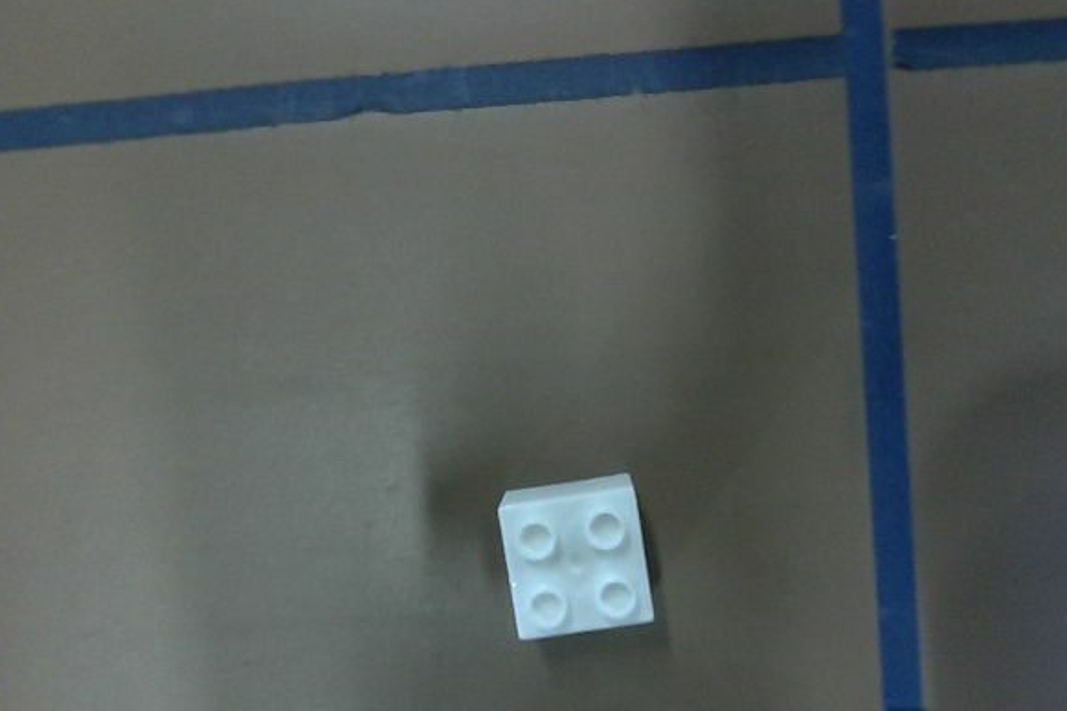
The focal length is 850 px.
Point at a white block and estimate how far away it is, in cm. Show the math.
Location: (572, 535)
Opposite edges: (564, 484), (586, 631)
Apparent size = √((586 − 564)² + (631 − 484)²) = 149 px
Real size ≈ 3.3 cm
Depth = focal length × real size / apparent size = 850 × 3.3 / 149 = 18.8 cm
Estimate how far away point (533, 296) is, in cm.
19.2
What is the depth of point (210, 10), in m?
0.186
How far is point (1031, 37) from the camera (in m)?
0.185
